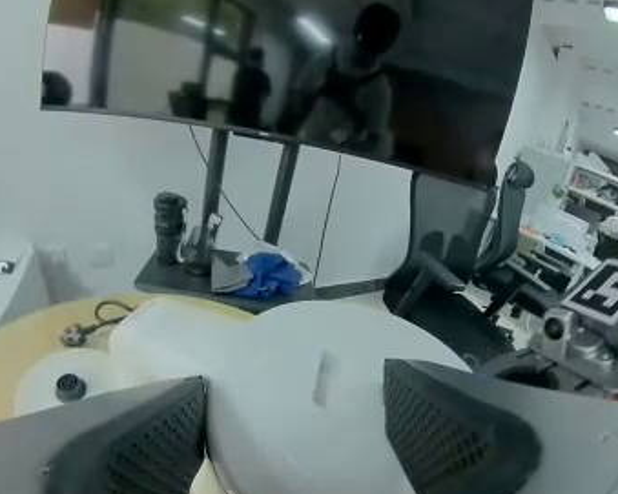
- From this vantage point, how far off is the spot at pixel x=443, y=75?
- 55.9 cm
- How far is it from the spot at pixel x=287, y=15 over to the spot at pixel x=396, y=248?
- 169.0 cm
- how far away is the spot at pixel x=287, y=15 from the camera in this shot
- 47.7 cm
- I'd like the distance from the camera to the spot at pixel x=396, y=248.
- 194.2 cm
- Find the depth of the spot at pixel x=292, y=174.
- 78.3 cm
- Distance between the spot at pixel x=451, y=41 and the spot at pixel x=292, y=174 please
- 54.5 cm
